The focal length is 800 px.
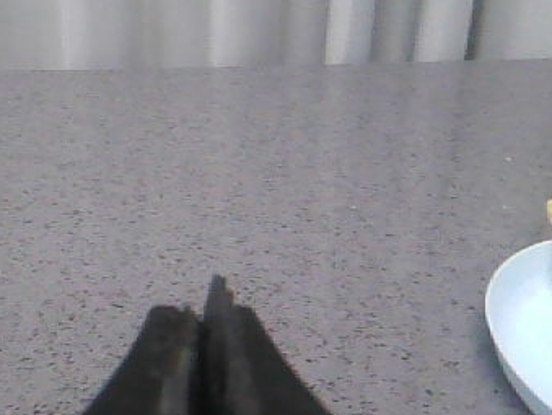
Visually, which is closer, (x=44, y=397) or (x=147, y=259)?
(x=44, y=397)

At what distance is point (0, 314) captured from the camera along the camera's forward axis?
383mm

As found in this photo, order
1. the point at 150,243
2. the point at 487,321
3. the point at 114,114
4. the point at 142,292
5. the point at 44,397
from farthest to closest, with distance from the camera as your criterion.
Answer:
the point at 114,114 > the point at 150,243 > the point at 142,292 > the point at 487,321 > the point at 44,397

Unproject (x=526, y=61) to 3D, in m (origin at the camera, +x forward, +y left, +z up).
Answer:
(0.753, -0.228, 0.134)

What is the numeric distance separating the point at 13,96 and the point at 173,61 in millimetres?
152

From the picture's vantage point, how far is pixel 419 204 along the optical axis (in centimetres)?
50.3

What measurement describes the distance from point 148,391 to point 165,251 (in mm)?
357

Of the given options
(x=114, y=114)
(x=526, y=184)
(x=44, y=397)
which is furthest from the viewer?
(x=114, y=114)

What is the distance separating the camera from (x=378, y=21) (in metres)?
0.724

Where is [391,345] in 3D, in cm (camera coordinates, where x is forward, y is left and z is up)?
(38.4, -5.4, -6.5)

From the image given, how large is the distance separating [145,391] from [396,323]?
32.2cm

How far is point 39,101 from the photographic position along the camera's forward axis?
61.4 cm

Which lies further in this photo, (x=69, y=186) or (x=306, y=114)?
(x=306, y=114)

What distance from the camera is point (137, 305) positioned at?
0.397 meters

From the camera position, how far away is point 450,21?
0.732 m

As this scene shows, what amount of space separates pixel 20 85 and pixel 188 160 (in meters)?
0.196

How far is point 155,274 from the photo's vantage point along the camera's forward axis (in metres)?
0.420

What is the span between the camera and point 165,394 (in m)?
0.086

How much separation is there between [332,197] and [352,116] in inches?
5.28

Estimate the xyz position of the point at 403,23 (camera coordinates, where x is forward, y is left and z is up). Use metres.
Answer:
(0.737, -0.115, 0.168)

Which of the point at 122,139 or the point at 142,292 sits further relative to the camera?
the point at 122,139

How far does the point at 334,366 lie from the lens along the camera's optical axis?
36.7cm

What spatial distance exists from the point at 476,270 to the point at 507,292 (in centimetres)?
4.1
